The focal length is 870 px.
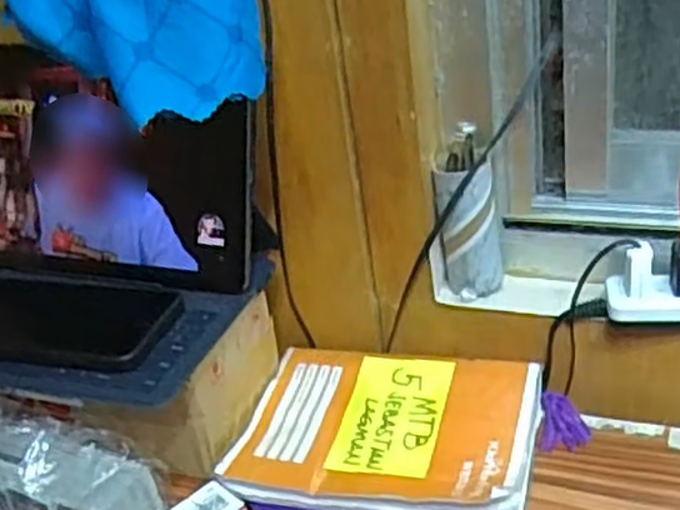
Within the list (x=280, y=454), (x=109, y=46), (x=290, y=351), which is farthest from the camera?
(x=290, y=351)

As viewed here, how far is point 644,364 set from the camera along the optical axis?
60.6 cm

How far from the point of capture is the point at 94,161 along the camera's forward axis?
0.646 m

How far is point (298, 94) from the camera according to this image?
1.992 feet

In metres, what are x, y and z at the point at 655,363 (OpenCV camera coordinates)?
(0.223, 0.077, 0.602)

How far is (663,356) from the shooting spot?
1.960 feet

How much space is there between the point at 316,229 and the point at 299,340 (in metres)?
0.099

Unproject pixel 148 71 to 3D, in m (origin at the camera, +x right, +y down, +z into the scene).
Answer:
(-0.103, -0.098, 0.474)

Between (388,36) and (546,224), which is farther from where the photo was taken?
(546,224)

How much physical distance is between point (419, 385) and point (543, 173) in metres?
0.198

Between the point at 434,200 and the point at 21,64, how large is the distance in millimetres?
320

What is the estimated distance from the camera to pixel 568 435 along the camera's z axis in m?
0.601

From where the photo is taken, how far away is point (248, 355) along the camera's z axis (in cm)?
63.9

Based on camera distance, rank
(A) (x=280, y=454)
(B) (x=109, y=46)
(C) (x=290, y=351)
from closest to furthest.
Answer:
(B) (x=109, y=46) → (A) (x=280, y=454) → (C) (x=290, y=351)

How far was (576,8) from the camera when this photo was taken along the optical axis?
579mm

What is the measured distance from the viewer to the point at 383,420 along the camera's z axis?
62.4 cm

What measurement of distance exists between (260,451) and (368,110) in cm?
24.9

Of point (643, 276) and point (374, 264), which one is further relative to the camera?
point (374, 264)

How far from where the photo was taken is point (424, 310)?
0.655 metres

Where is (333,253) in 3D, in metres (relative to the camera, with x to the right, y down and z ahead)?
(-0.005, -0.001, 0.671)

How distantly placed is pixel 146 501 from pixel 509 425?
0.246 metres

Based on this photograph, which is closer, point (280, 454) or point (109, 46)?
point (109, 46)

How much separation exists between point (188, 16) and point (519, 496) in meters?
0.352
